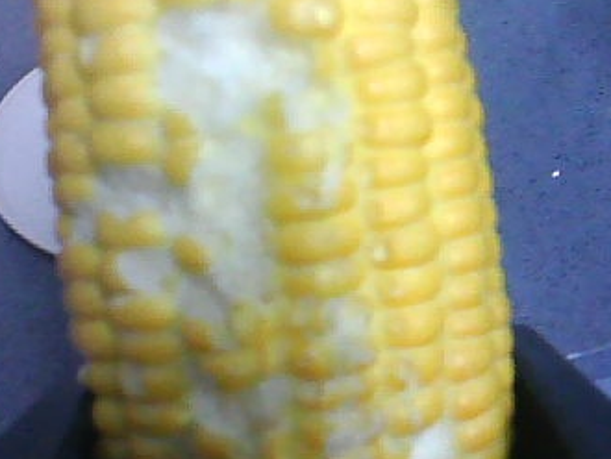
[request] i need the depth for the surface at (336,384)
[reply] 0.088 metres
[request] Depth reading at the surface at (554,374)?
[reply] 0.101 metres
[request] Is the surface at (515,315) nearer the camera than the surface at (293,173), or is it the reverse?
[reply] the surface at (293,173)
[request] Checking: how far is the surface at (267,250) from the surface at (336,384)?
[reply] 0.014 metres
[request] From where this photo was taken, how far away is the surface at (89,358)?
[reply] 0.094 metres
